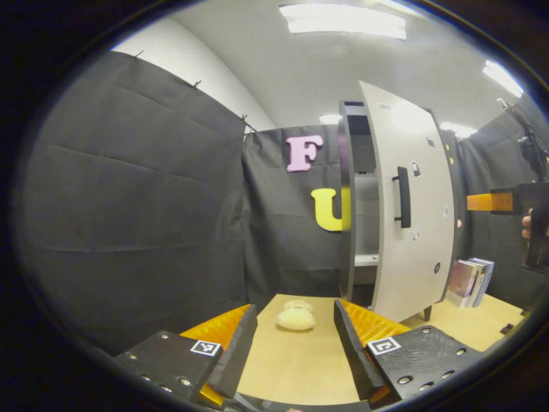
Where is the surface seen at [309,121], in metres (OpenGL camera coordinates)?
(0.678, 1.993, -3.346)

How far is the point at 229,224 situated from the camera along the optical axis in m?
1.176

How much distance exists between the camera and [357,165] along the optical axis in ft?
2.664

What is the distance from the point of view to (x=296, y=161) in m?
1.348

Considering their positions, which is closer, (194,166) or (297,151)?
(194,166)

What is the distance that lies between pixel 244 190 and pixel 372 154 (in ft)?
3.031

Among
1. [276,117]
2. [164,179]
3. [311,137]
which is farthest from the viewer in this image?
[276,117]

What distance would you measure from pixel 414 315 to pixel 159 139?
147.6cm

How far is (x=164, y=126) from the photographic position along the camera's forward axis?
719 mm

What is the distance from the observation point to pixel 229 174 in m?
1.287

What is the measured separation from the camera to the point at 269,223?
1.223 meters

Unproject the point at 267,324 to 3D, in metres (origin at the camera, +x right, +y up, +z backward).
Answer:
(-0.042, -0.548, -0.599)

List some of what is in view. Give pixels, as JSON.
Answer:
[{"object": "table", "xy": [297, 366]}, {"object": "black handle", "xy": [403, 197]}, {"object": "tall cabinet", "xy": [347, 189]}]

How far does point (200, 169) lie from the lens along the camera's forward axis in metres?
0.997

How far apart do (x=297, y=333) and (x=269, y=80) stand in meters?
3.277

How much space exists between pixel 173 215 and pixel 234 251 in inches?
20.81

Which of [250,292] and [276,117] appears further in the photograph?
[276,117]

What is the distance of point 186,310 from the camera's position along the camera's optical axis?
704 millimetres
